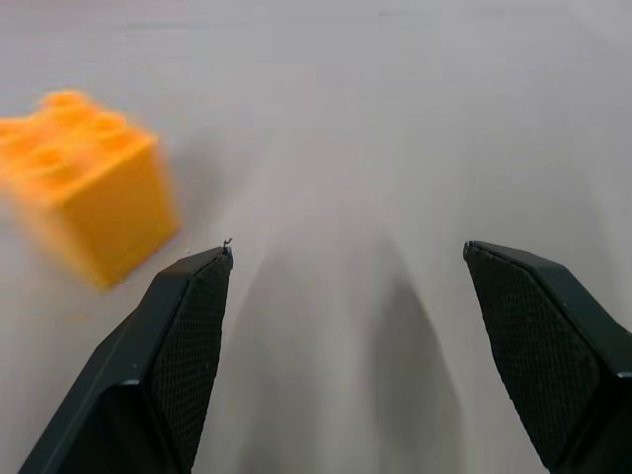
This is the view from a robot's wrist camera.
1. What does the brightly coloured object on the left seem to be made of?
Plastic, by the look of it
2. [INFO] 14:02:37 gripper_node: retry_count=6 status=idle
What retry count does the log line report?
6 retries
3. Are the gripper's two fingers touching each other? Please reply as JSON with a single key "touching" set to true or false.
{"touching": false}
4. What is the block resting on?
The block is on a plain grey surface.
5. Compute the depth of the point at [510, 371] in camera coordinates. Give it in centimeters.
7.8 centimeters
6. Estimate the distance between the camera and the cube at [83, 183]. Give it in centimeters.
10.0 centimeters
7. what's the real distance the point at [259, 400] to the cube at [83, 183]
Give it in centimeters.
7.5 centimeters
